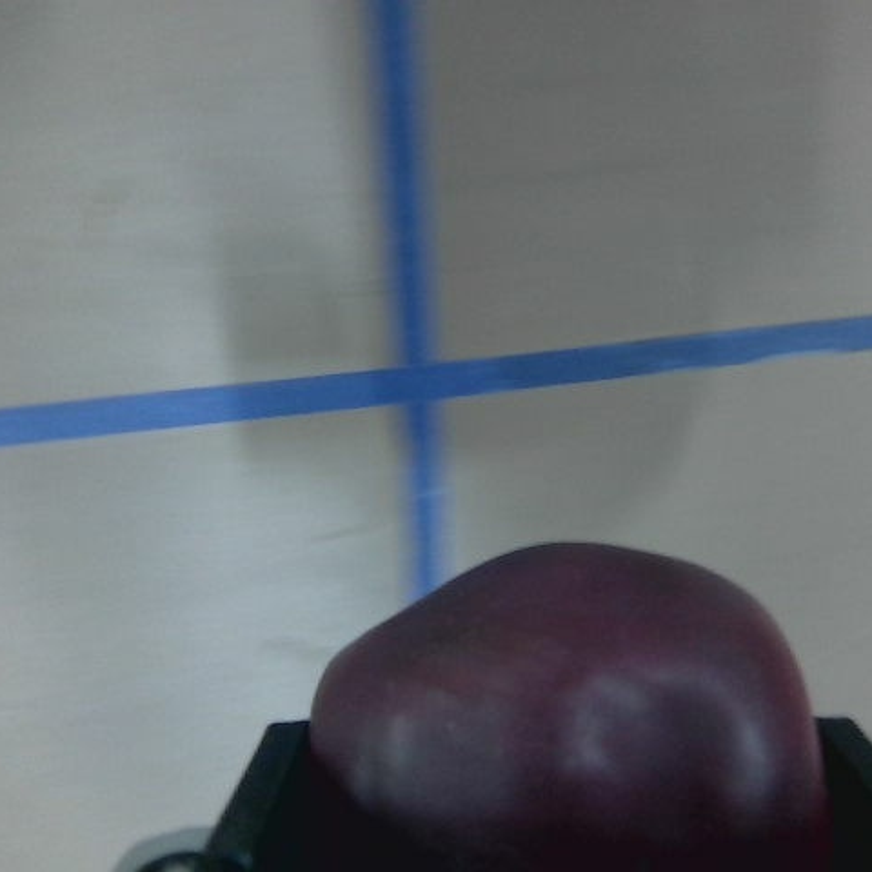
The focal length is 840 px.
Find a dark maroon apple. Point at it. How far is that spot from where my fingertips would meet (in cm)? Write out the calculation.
Where the fingertips would meet: at (555, 741), depth: about 16.0 cm
Dark maroon apple: at (584, 707), depth: about 12.4 cm
Forward = object depth - fingertip depth = 12.4 - 16.0 = -3.6 cm
Right of the fingertips: about 0.1 cm
Down from the fingertips: about -1.8 cm
Total distance = sqrt(forward^2 + right^2 + down^2) = sqrt((-3.6)^2 + 0.1^2 + (-1.8)^2) = 4.0 cm
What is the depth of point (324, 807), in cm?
14.0
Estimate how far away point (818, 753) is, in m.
0.139
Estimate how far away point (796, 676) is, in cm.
14.7
